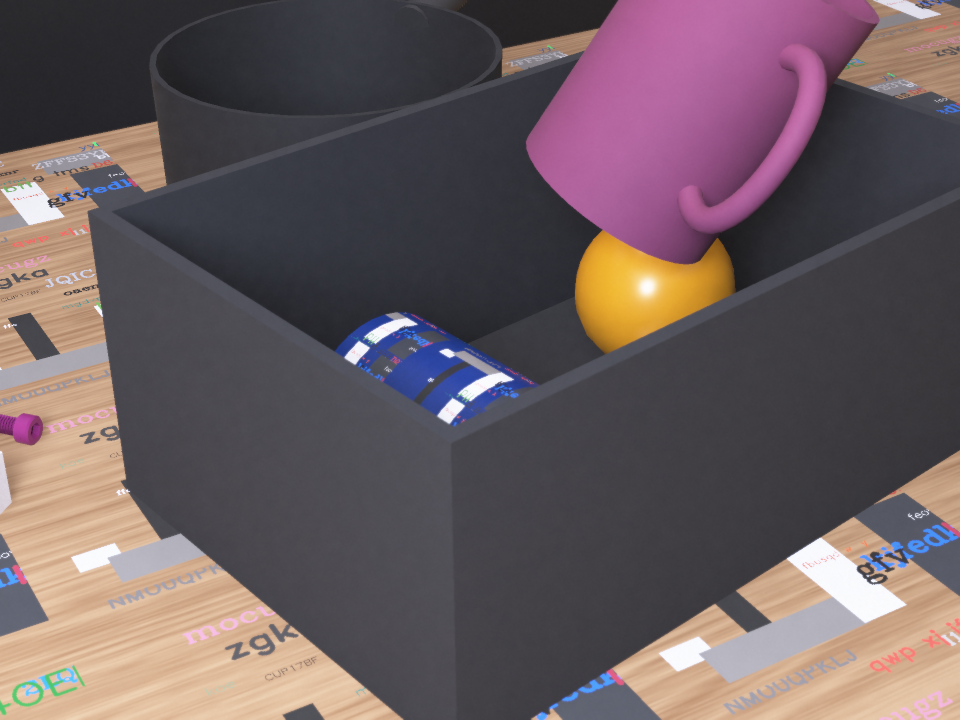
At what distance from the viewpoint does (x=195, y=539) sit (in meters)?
0.60

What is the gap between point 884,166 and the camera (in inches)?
26.53

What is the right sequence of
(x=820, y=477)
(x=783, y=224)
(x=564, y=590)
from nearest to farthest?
(x=564, y=590)
(x=820, y=477)
(x=783, y=224)

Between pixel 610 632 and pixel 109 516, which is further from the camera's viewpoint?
pixel 109 516

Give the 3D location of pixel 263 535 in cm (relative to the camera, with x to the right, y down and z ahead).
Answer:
(-7.4, 6.0, 55.9)

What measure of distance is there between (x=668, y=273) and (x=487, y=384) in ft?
0.41

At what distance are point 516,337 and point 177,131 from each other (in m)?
0.18

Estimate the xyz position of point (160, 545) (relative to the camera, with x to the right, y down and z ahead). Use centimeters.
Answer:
(-11.9, 6.9, 60.8)

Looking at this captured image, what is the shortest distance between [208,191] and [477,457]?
197mm

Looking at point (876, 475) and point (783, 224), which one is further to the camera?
point (783, 224)

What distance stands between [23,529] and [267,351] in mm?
164

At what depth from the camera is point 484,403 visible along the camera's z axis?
22.19 inches

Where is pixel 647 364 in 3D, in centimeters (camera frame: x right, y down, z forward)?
(5.1, 0.1, 49.4)

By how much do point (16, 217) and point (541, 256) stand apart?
29.4 centimetres

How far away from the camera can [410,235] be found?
2.231 ft

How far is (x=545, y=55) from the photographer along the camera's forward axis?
41.60 inches

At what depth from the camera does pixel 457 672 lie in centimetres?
49.0

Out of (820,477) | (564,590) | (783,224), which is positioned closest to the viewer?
(564,590)

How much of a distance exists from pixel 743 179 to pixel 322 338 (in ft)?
0.60

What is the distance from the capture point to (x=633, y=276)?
66.6 centimetres

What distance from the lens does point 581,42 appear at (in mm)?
1077

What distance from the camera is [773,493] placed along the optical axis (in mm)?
573
